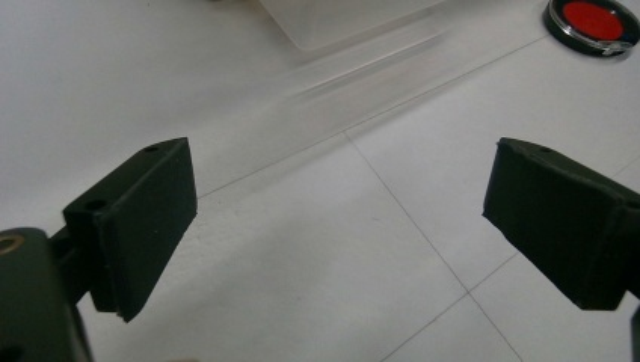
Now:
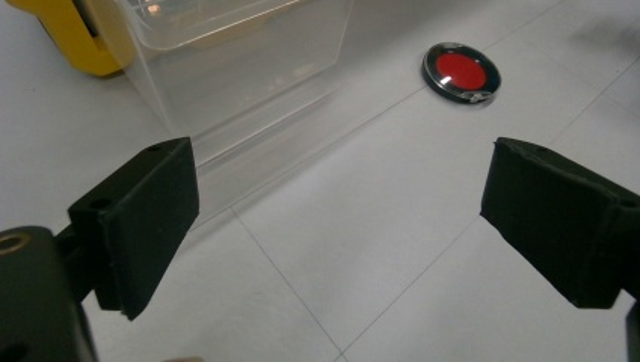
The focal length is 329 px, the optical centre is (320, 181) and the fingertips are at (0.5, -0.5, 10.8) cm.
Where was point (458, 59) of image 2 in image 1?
[589, 9]
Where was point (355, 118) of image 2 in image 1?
[471, 59]
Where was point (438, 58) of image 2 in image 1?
[565, 5]
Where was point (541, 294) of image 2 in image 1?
out of view
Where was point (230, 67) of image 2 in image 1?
out of view
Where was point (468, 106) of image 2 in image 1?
[599, 59]
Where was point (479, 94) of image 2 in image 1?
[617, 44]
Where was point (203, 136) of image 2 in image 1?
[313, 61]
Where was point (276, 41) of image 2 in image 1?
out of view
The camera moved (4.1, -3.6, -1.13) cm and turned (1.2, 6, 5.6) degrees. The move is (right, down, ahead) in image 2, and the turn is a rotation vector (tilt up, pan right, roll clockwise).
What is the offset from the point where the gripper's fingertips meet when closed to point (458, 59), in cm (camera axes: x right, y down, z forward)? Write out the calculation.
Same point in image 1: (589, 9)
Lens distortion: small
Without the rotation = (589, 9) rotated by (-1.2, -6, -5.6) degrees = (518, 8)
Disparity in x = 518 - 458 = 60 px
Pixels from centre = 518 - 320 = 198 px
Depth = (focal length * move right - pixels from centre * move ahead) / disparity = (329 * 4.1 - 198 * (-1.13)) / 60 = (1348.9 - (-223.74)) / 60 = 1572.64 / 60 = 26.2 cm
Right of the camera = (x - centre x) * depth / focal length = (458 - 320) * 26.2 / 329 = 11.0 cm
Down from the camera = (y - centre y) * depth / focal length = (59 - 181) * 26.2 / 329 = -9.7 cm
Offset = (right, down, depth) - fingertips = (11.0, -9.7, 26.2) - (0.5, -0.5, 10.8) = (10.5, -9.2, 15.4) cm
Between the fingers? no
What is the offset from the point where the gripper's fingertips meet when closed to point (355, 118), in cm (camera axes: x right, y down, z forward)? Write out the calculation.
Same point in image 1: (471, 59)
Lens distortion: small
Without the rotation = (471, 59) rotated by (-1.2, -6, -5.6) degrees = (419, 60)
Disparity in x = 419 - 355 = 64 px
Pixels from centre = 419 - 320 = 99 px
Depth = (focal length * move right - pixels from centre * move ahead) / disparity = (329 * 4.1 - 99 * (-1.13)) / 64 = (1348.9 - (-111.87)) / 64 = 1460.77 / 64 = 22.8 cm
Right of the camera = (x - centre x) * depth / focal length = (355 - 320) * 22.8 / 329 = 2.4 cm
Down from the camera = (y - centre y) * depth / focal length = (118 - 181) * 22.8 / 329 = -4.4 cm
Offset = (right, down, depth) - fingertips = (2.4, -4.4, 22.8) - (0.5, -0.5, 10.8) = (1.9, -3.9, 12.0) cm
Between the fingers? no
